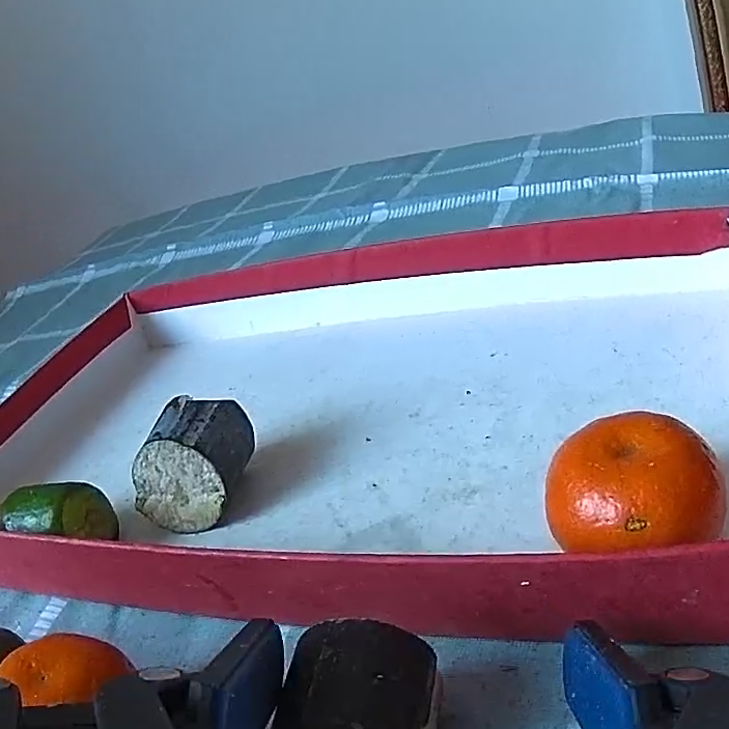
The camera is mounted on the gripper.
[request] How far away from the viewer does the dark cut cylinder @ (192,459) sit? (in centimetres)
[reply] roughly 24 cm
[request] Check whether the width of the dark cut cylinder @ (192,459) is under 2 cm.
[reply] no
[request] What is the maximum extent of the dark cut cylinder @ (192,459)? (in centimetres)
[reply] roughly 5 cm
